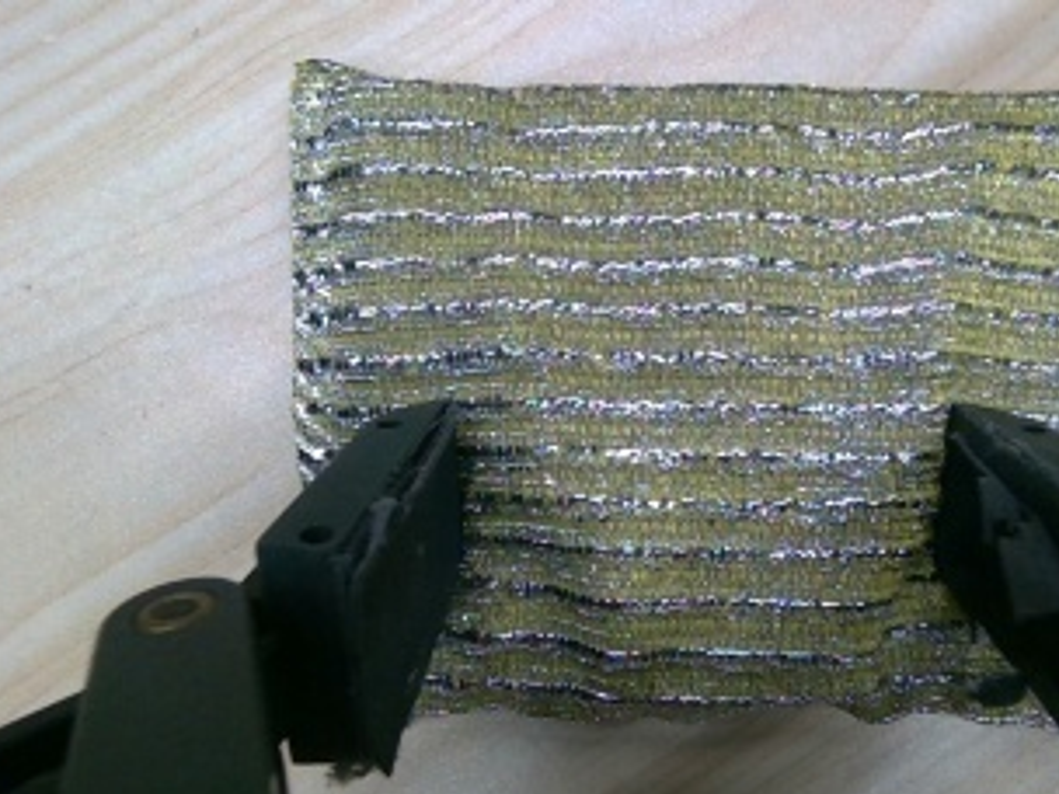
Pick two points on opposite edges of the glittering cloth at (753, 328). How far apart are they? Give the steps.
Actual size ≈ 7.9 cm
Opposite edges: (752, 701), (754, 88)
Apparent size = √((754 - 752)² + (701 - 88)²) = 613 px
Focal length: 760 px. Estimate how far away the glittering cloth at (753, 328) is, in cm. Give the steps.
Distance from the camera = focal length · actual size / apparent size = 760 · 7.9 / 613 = 9.8 cm
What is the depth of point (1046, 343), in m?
0.10
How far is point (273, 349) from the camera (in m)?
0.12
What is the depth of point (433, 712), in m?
0.11
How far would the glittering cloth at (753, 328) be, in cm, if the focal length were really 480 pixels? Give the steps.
Distance from the camera = focal length · actual size / apparent size = 480 · 7.9 / 613 = 6.2 cm
